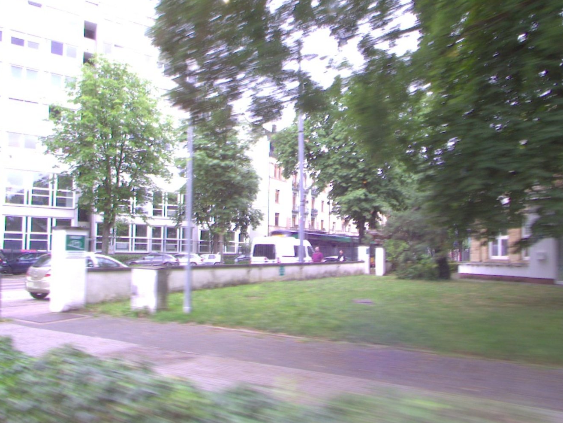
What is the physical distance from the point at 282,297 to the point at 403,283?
7877 millimetres

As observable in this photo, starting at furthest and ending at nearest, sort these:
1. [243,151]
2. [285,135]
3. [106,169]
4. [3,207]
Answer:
1. [3,207]
2. [106,169]
3. [243,151]
4. [285,135]

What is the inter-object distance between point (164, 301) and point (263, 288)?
17.9ft

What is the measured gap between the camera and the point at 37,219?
37499 millimetres

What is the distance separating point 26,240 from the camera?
121 ft

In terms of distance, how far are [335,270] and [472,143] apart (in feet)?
44.5

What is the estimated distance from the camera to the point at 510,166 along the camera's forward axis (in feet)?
28.8

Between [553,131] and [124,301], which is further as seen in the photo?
[124,301]

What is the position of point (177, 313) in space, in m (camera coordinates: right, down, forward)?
(-2.08, 1.99, 8.55)

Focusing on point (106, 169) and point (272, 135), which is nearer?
point (272, 135)

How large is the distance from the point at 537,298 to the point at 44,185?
42.7m

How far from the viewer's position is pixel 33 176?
37.5 meters

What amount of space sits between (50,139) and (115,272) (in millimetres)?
25591

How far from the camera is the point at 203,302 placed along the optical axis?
10.1 m

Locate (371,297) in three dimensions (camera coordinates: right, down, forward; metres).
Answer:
(2.66, 2.44, 12.17)

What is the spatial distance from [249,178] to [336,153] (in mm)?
16095

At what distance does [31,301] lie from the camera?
13132mm

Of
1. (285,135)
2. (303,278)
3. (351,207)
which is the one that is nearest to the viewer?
(285,135)

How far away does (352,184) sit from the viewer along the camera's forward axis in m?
30.4

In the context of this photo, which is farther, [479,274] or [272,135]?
[479,274]

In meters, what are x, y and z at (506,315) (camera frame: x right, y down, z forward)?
(4.47, 1.99, 8.03)

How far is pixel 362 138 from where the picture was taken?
8.76 meters

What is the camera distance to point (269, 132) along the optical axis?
4133 millimetres
